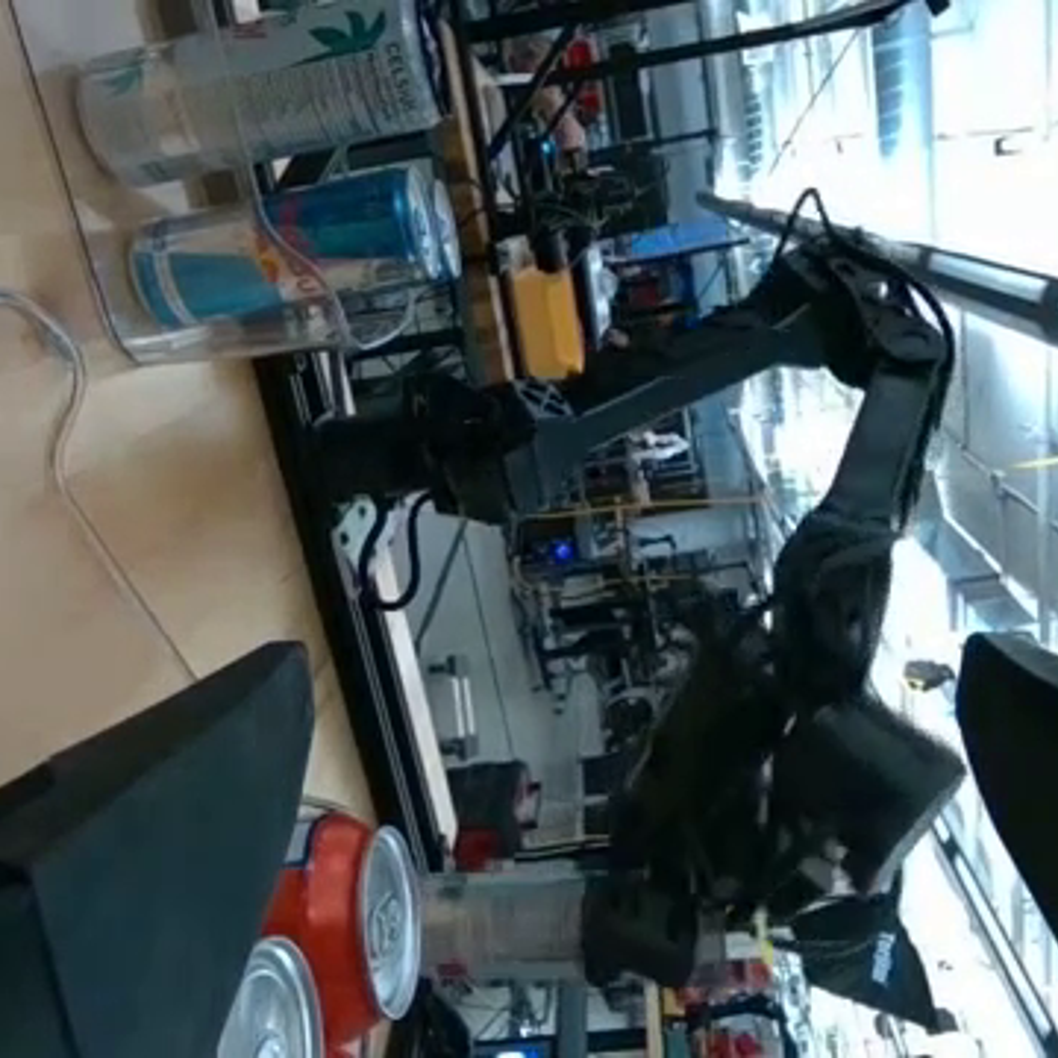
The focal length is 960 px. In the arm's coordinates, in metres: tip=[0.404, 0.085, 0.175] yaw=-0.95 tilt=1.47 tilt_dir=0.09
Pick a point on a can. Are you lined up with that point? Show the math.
Can: pixel (298, 83)
Where the gripper would land if it went straight down: left of the picture
Gap right in the picture ≈ 0.059 m
Gap up in the picture ≈ 0.301 m
Picture right, in the arm's axes = (cos(yaw), sin(yaw)) = (cos(-0.95), sin(-0.95)) = (0.582, -0.813)
Picture up, in the arm's axes = (-sin(yaw), cos(yaw)) = (0.813, 0.582)
Move = gap right · picture right + gap up · picture up = 0.059 · (0.582, -0.813) + 0.301 · (0.813, 0.582) = (0.279, 0.127) m
New position = tip + move = (0.404, 0.085) + (0.279, 0.127) = (0.683, 0.212) m
Distance to move = √(0.279² + 0.127²) = 0.307 m
Lined up (within 0.02 m)? 0.307 ≥ 0.02, so no
